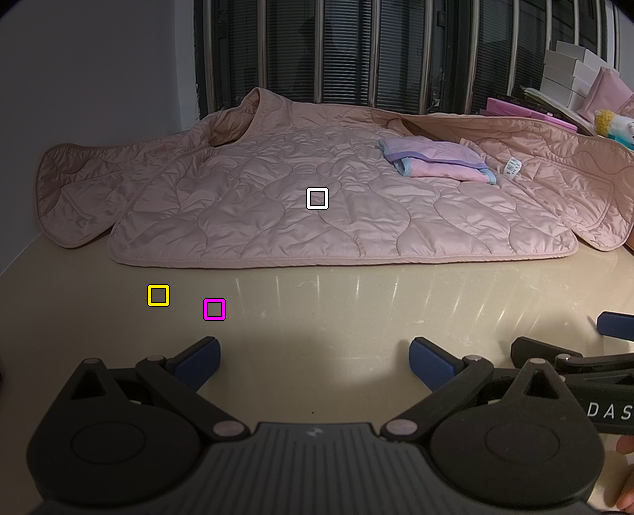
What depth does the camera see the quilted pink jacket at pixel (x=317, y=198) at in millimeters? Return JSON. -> {"result_mm": 299}
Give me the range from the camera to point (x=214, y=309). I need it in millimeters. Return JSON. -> {"result_mm": 182}
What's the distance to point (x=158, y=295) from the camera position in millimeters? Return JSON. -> {"result_mm": 192}
